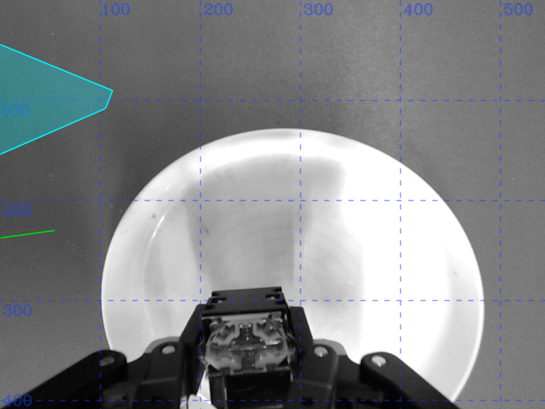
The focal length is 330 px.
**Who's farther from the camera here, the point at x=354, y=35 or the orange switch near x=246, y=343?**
the point at x=354, y=35

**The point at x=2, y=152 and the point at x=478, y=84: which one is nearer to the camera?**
the point at x=478, y=84

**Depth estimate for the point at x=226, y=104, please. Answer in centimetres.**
15.8 centimeters

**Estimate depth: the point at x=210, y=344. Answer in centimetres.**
11.9 centimeters

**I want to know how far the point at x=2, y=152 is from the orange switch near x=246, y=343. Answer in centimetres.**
16.4 centimeters

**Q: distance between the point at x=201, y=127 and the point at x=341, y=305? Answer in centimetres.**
11.5 centimeters

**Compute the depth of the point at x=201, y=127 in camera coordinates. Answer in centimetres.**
16.2 centimeters

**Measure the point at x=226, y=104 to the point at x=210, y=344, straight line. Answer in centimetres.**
10.7 centimeters

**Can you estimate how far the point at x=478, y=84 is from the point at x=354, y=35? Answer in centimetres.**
6.0 centimeters

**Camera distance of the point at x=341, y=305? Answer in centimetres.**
17.0 centimeters

